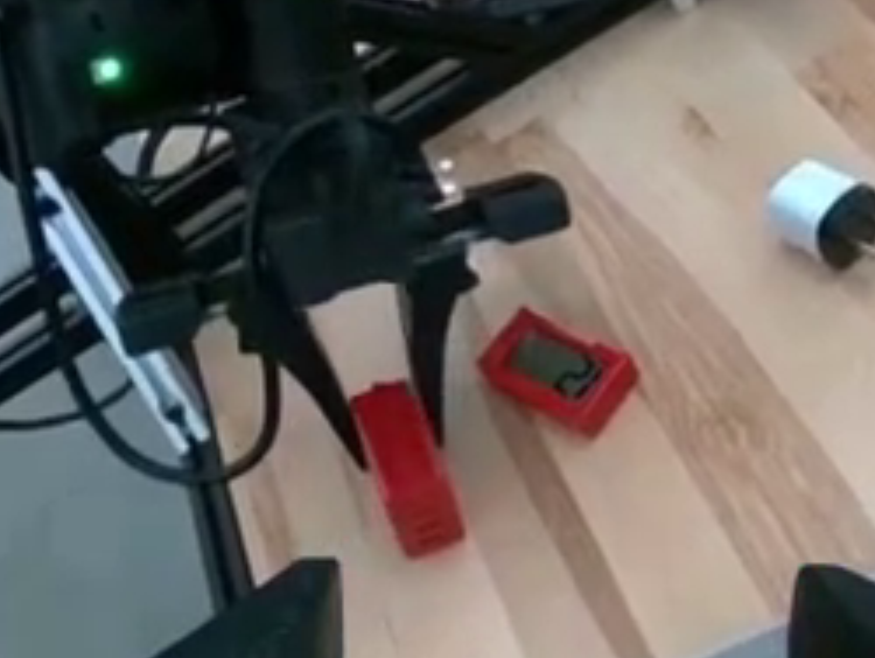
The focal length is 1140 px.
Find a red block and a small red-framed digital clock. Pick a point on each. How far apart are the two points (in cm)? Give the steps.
Red block: pixel (386, 411), depth ≈ 46.9 cm
Small red-framed digital clock: pixel (568, 376), depth ≈ 47.4 cm
Offset in the image plane ≈ 7.7 cm
Depth offset = 47.4 - 46.9 = 0.5 cm
Straight-line distance = √(offset in the image plane² + depth offset²) = √(7.7² + 0.5²) = 7.7 cm
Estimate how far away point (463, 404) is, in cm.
50.4
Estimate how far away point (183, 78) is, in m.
0.393
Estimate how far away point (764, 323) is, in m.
0.461
